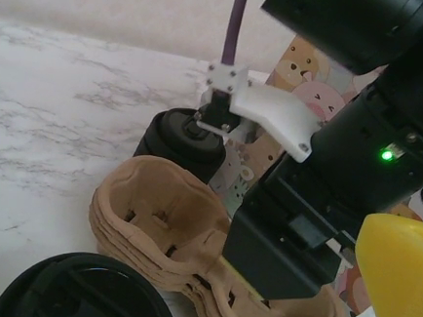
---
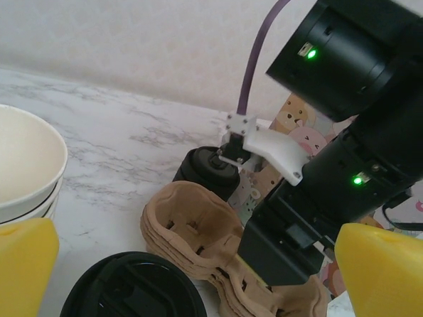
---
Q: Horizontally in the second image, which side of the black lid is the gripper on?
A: right
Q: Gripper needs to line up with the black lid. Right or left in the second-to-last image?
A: left
